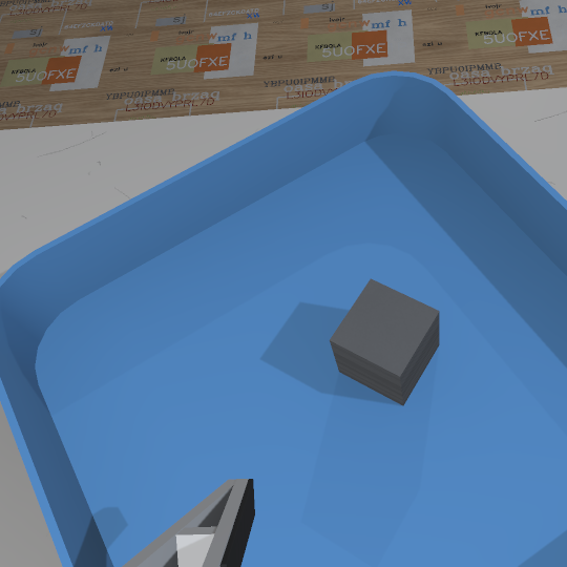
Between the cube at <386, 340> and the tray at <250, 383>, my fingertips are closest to the cube.
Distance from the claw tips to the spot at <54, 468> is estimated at 179 mm.
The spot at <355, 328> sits 251 mm from the camera.
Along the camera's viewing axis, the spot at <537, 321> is 278 mm out.
